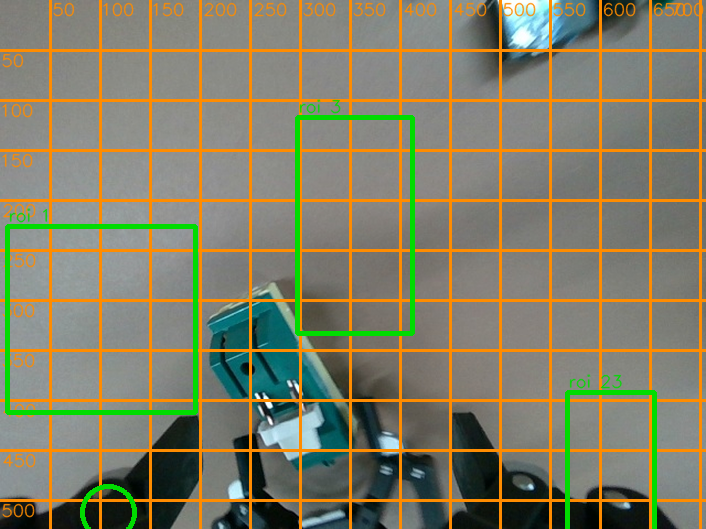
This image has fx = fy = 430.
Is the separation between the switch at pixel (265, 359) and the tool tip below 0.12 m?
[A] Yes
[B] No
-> [A]
